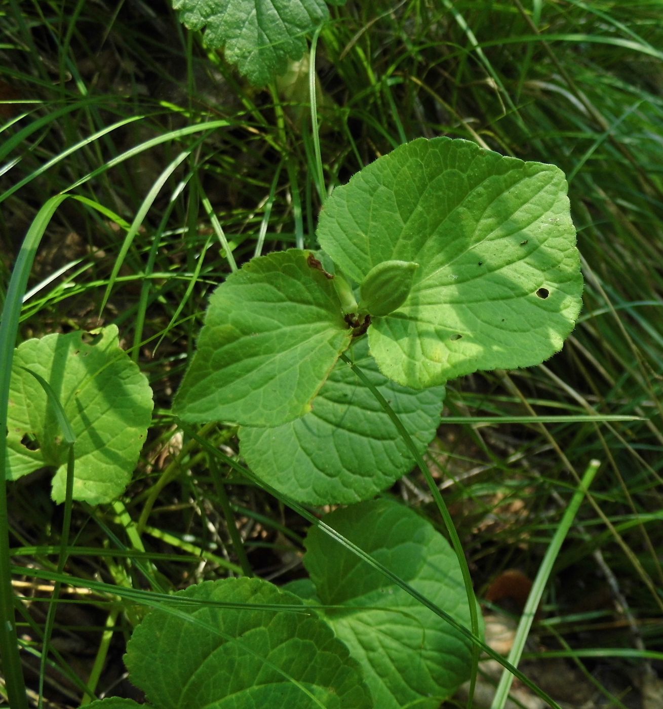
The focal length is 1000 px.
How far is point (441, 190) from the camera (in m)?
0.185
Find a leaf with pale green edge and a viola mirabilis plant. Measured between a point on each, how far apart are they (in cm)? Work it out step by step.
Leaf with pale green edge: at (459, 257), depth ≈ 18.5 cm
Viola mirabilis plant: at (410, 299), depth ≈ 18.5 cm
Gap in the image plane ≈ 1.2 cm
Depth gap = 18.5 − 18.5 = 0.0 cm
Straight-line distance = √(gap in the image plane² + depth gap²) = √(1.2² + 0.0²) = 1.2 cm
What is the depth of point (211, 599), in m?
0.184
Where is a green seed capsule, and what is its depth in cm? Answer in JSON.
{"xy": [386, 286], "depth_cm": 17.7}
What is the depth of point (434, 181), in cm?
18.5
